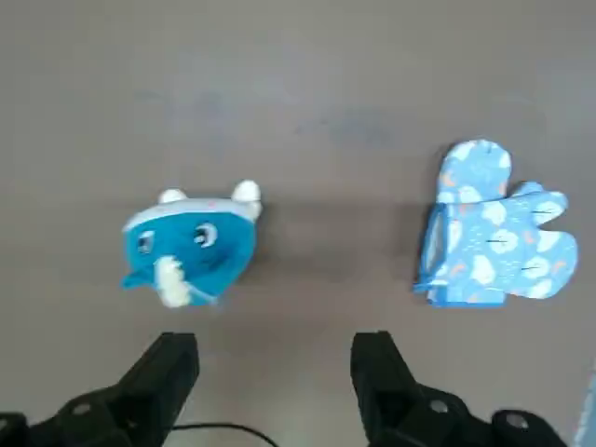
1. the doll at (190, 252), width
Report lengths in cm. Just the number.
13.9
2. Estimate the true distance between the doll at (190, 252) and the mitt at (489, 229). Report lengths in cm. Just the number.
42.1
